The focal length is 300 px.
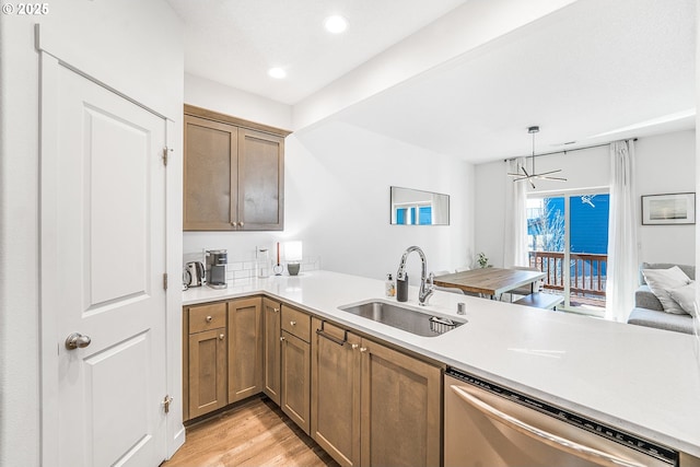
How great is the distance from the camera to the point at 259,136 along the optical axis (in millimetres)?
2713

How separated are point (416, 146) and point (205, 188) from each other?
3366 millimetres

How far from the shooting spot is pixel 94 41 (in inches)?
52.1

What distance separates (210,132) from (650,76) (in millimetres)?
3652

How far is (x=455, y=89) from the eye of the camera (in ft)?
9.23

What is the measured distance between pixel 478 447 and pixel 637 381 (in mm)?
532

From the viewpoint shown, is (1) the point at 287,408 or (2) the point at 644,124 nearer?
(1) the point at 287,408

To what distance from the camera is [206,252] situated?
2.59m

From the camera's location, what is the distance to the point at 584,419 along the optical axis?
84cm

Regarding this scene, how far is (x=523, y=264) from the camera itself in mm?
5414

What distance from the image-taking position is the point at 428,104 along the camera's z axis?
10.4 ft

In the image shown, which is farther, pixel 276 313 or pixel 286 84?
pixel 286 84

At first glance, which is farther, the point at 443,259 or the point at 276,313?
the point at 443,259

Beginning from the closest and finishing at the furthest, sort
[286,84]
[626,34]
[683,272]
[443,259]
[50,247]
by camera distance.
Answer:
[50,247] < [626,34] < [286,84] < [683,272] < [443,259]

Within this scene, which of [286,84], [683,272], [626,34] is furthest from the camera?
[683,272]

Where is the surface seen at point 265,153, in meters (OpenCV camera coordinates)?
(-0.77, -0.72, 2.75)

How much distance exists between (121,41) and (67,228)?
93 cm

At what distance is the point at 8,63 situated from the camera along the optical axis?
3.30 feet

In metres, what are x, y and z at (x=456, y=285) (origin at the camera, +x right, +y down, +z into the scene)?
(1.13, 0.56, 3.24)

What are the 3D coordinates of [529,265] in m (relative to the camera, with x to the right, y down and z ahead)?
(3.26, 0.57, 5.52)

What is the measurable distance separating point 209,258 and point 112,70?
148 cm

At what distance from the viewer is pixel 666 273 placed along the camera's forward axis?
10.8ft

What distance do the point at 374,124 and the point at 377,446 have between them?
338 centimetres
